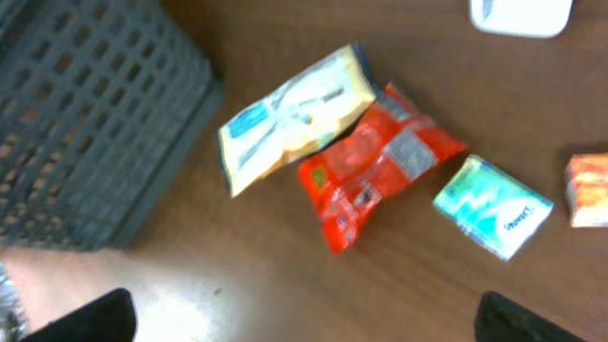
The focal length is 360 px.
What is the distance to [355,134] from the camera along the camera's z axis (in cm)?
38.1

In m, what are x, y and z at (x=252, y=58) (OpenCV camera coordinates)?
(-0.085, -0.185, 0.589)

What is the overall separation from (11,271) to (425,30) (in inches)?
34.47

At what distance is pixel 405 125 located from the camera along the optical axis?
1.143 feet

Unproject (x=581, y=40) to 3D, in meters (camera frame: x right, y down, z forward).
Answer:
(0.263, -0.123, 0.336)

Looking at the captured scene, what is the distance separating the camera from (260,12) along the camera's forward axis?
0.633 m

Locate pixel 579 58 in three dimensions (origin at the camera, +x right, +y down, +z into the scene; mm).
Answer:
(257, -105, 331)

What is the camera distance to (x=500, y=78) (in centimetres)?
36.1

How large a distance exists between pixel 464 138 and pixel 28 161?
0.475 meters

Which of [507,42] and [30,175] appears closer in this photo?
[507,42]

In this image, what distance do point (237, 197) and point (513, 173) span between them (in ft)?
1.057

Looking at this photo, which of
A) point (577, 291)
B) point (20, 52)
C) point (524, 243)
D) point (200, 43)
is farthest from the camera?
point (200, 43)

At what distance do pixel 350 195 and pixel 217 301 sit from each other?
0.699ft

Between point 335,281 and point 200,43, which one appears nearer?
point 335,281

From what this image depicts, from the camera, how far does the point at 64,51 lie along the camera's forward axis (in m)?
0.387

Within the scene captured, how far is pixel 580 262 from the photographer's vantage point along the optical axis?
268mm

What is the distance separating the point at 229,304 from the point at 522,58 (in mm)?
413

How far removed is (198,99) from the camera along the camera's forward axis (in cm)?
54.1

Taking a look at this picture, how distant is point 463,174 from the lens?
30.5 centimetres

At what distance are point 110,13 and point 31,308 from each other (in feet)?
1.782

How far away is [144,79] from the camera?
464 mm

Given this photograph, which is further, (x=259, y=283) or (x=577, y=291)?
(x=259, y=283)

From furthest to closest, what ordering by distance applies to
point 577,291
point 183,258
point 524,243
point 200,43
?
point 200,43 > point 183,258 > point 524,243 > point 577,291
